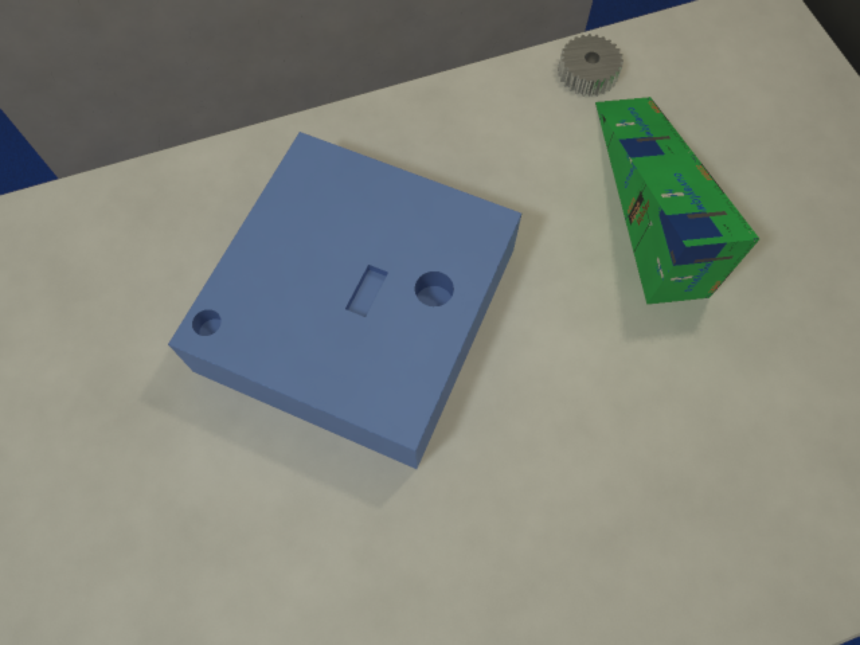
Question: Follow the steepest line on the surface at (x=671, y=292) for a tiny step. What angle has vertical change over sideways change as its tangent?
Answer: Approximately 90 deg

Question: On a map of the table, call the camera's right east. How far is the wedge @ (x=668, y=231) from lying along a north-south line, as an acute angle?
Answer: Approximately 7 deg

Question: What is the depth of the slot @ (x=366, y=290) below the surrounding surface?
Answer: Approximately 8 mm

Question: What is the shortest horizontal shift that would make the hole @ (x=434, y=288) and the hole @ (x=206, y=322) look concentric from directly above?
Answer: Approximately 157 mm

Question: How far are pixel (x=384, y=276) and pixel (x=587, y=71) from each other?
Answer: Approximately 274 mm

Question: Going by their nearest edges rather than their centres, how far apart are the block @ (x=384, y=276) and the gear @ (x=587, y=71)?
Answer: Approximately 169 mm

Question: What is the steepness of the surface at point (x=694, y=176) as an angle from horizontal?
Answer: Approximately 25 deg

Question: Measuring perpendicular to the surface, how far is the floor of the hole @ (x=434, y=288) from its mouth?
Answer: Approximately 24 mm

